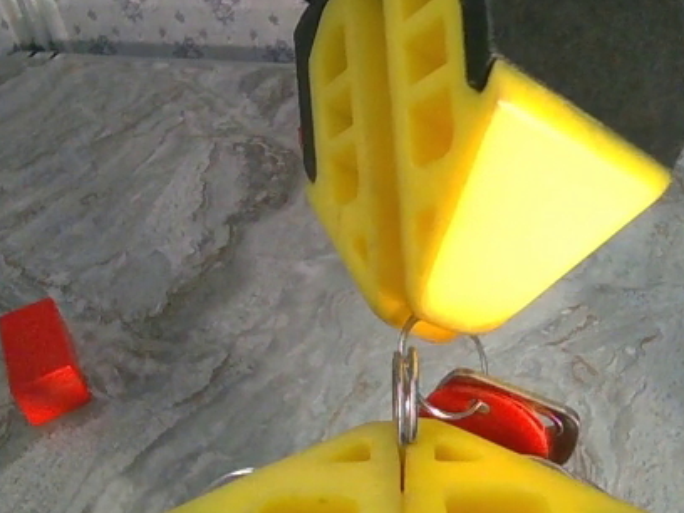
From the tips of the fingers, how far forward along the approach axis is the red block at (x=47, y=383)? Reply in plain English.
The gripper's remaining advance to be level with the red block at (x=47, y=383) is 18.5 cm.

Sideways distance, fingertips to the red block at (x=47, y=383)? Reply in plain English.
To be in line with the red block at (x=47, y=383), the fingertips should slide 17.2 cm left.

